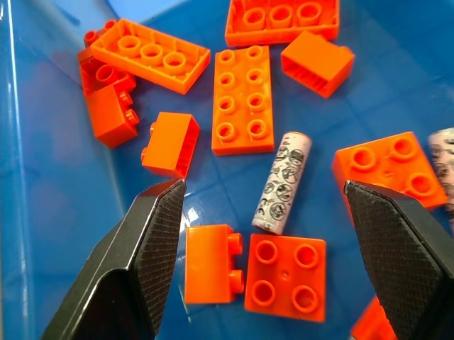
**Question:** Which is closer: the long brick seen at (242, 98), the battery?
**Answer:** the battery

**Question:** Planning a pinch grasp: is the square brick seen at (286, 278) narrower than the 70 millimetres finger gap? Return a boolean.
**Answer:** true

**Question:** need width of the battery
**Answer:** 14 millimetres

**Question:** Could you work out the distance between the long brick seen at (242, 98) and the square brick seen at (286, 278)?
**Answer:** 94 millimetres

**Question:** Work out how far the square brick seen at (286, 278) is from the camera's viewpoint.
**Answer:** 114 millimetres

